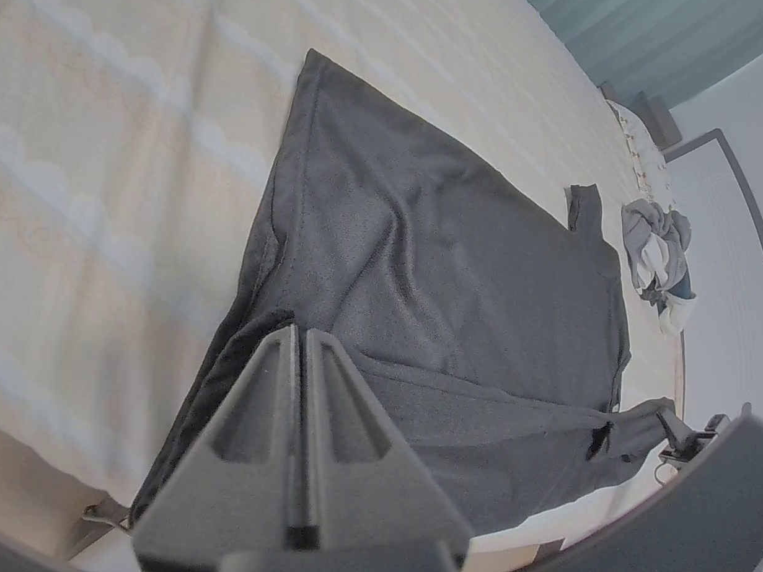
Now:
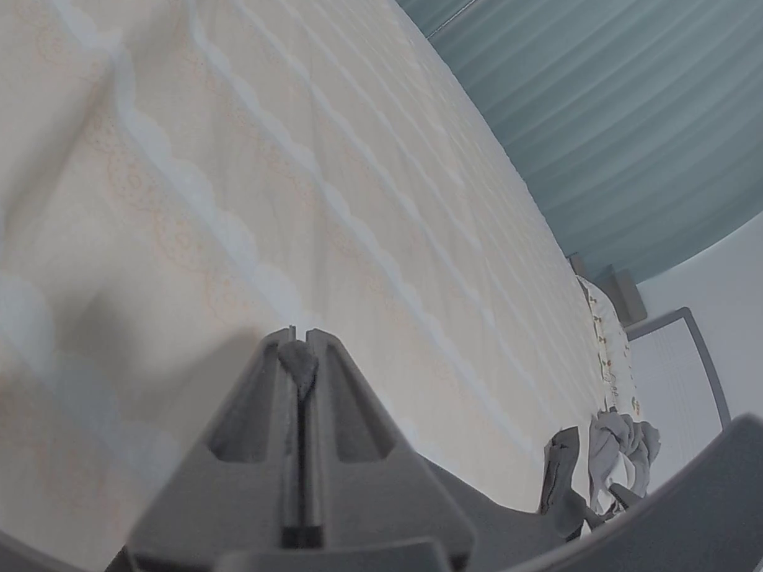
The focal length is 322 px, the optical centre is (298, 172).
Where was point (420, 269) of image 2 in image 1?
[417, 36]
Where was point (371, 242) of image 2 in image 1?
[378, 17]
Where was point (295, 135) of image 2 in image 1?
out of view
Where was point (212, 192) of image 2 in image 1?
out of view
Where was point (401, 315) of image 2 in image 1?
[406, 54]
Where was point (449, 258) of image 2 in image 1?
[442, 37]
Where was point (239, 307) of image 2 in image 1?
[313, 31]
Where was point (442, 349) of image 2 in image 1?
[441, 79]
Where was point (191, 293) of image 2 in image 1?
[291, 24]
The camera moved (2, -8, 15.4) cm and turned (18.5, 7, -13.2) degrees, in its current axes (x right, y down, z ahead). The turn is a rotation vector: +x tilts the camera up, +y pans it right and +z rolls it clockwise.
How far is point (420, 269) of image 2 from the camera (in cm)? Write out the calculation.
Match in image 1: (417, 36)
Lens distortion: too large to triangulate
Depth by eye ≈ 22.5 cm
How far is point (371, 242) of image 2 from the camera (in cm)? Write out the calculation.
Match in image 1: (378, 17)
Lens distortion: too large to triangulate
Depth by eye ≈ 20.0 cm
